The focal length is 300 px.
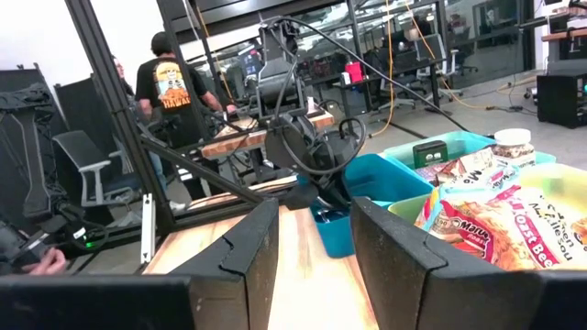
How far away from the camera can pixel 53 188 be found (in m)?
0.693

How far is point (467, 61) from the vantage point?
4487 millimetres

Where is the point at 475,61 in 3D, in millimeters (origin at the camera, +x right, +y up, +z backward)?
(2791, 1526, -4493)

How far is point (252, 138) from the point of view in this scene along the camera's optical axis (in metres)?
1.653

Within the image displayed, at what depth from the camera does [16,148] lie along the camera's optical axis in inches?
96.98

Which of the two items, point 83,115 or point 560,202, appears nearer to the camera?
point 560,202

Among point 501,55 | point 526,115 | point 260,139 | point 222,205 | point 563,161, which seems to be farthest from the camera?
point 501,55

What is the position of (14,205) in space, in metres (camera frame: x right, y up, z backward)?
(-2.266, -0.356, -2.413)

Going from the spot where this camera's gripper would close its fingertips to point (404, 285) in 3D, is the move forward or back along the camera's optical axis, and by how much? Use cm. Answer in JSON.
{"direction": "back", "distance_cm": 4.2}

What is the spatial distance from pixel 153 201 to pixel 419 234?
0.691 m

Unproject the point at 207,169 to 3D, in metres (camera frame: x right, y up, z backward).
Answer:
(-0.190, -0.015, -0.674)

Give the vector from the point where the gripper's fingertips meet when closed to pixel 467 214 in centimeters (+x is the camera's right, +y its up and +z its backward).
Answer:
(16.5, -3.3, -18.7)

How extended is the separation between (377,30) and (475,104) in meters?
1.692

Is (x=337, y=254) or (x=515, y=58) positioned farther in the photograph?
(x=515, y=58)

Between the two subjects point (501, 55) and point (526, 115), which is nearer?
point (526, 115)

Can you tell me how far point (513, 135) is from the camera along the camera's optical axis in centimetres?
46.0

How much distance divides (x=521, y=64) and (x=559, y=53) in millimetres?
1871

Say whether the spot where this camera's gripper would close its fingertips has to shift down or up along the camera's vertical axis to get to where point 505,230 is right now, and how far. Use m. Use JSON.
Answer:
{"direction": "down", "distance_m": 0.044}

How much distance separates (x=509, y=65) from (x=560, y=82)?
7.262 ft

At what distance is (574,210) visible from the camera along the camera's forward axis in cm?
39.8

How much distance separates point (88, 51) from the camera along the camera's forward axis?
0.586m

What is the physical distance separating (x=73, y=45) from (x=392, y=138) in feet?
12.205

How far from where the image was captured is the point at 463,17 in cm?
432.5

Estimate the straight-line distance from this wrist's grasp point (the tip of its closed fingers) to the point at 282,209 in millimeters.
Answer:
576

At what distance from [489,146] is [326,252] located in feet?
1.110

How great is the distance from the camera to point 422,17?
4.222 m

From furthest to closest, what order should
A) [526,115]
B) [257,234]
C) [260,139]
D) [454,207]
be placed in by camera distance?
[526,115], [260,139], [454,207], [257,234]
